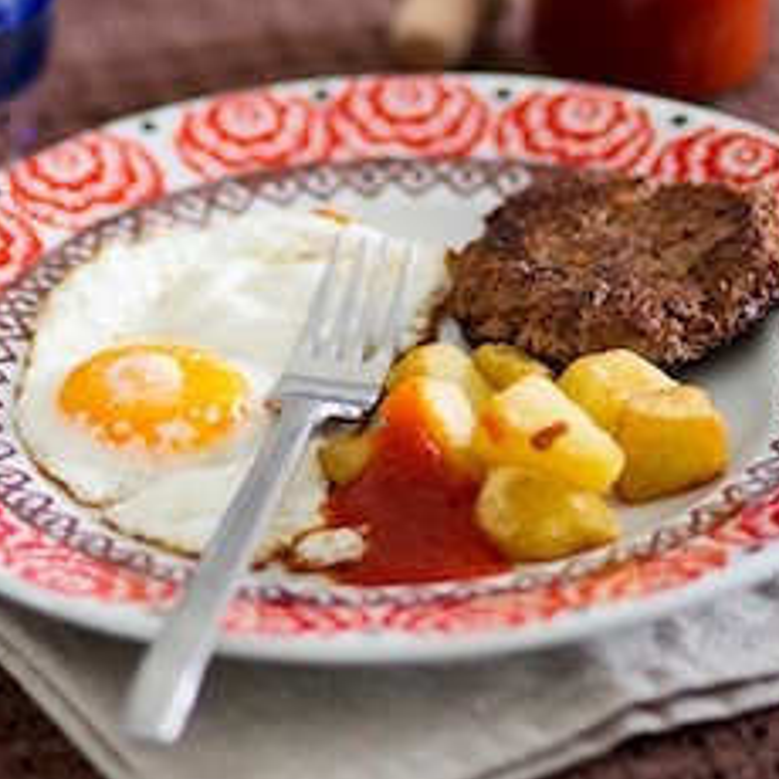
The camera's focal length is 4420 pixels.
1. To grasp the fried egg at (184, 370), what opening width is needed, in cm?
~9.5 cm.
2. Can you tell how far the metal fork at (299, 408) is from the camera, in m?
~1.058 m.
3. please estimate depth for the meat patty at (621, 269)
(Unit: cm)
~109.6 cm.
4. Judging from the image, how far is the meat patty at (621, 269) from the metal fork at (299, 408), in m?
~0.094 m.
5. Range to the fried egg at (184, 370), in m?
~1.072 m.
